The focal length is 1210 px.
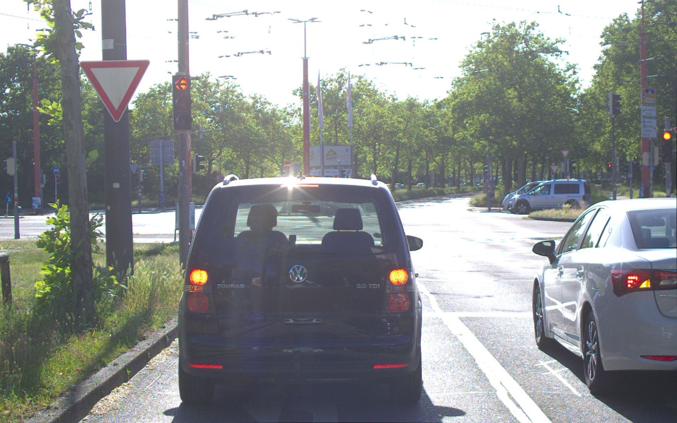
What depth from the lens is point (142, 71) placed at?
47.6 feet

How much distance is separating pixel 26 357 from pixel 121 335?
1.82 metres

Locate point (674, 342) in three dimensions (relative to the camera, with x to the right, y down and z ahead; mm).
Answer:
(2267, 902, 8100)

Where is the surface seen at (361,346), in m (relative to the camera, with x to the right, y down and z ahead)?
(0.16, 0.91, 7.97)

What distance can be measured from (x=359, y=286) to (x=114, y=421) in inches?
73.1

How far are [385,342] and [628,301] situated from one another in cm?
181

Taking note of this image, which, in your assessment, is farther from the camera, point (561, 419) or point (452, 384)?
point (452, 384)

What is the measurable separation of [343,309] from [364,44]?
23.5m

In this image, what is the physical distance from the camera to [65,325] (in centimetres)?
1099

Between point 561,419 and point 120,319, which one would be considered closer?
point 561,419

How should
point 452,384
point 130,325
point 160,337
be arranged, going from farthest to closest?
point 130,325
point 160,337
point 452,384

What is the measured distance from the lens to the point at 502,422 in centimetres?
807

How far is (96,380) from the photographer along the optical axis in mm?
8957

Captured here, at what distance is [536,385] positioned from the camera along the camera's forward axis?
9503mm

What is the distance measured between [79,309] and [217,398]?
149 inches

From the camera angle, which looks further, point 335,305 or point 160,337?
point 160,337

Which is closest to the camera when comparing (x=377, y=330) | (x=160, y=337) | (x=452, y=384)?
(x=377, y=330)

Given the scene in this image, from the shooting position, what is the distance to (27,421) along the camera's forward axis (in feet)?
24.2

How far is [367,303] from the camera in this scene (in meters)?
7.98

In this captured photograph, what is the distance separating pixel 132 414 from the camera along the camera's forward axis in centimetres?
834

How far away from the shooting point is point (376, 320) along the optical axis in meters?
8.06

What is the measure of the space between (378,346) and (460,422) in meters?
0.78

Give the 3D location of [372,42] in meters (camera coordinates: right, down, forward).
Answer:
(0.93, -4.13, 30.59)
